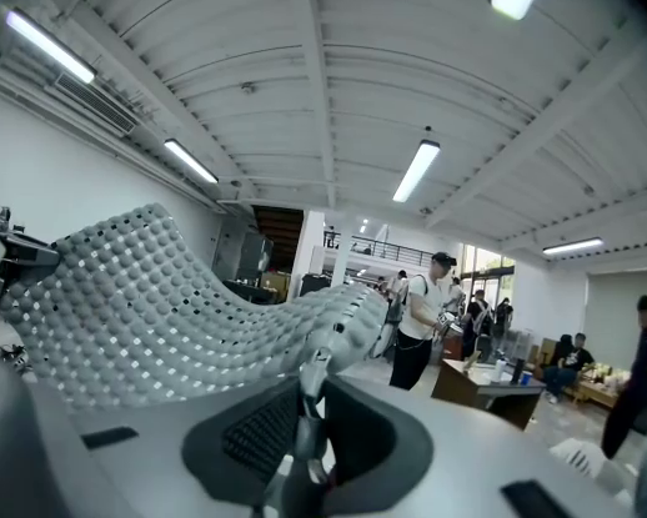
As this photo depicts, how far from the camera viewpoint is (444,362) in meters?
1.148

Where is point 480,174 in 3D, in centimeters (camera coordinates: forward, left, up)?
(170.3, -174.1, 98.6)

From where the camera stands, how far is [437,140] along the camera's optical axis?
1.578 meters

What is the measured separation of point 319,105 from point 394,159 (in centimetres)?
110.8

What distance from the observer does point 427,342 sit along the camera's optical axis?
1.293m

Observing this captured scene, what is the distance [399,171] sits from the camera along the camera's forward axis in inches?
89.55

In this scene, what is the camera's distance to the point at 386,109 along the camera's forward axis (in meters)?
1.425

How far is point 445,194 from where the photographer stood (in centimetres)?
242.2

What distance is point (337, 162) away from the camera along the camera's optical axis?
94.87 inches

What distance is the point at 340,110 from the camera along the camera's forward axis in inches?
61.40

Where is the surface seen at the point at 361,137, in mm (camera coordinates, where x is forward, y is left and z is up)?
(1867, -412, 1311)

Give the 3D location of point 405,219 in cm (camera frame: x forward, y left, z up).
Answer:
(332.4, -149.8, 75.1)

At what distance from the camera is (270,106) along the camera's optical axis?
160.0 cm
